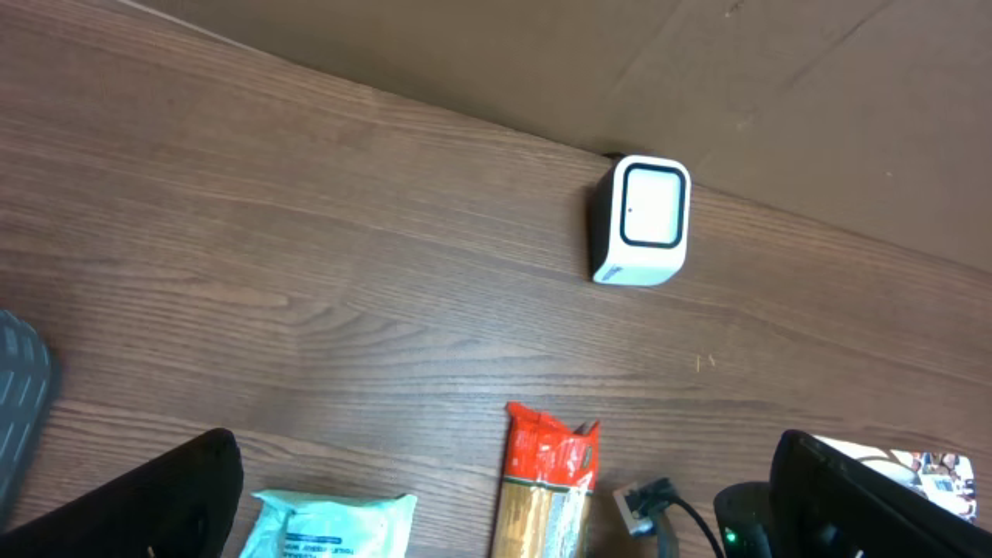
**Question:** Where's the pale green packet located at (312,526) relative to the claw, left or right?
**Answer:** left

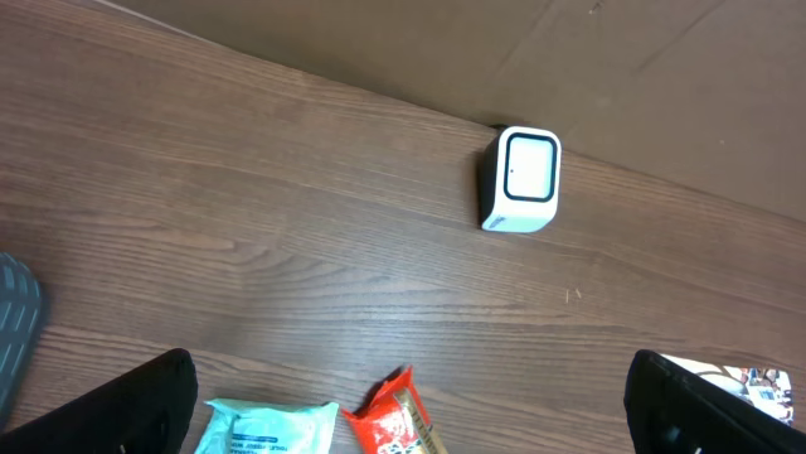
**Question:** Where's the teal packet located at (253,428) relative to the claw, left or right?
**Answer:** left

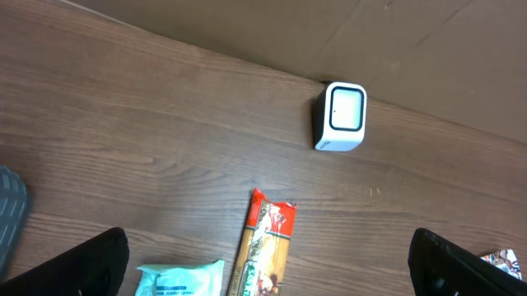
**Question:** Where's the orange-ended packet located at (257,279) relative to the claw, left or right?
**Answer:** left

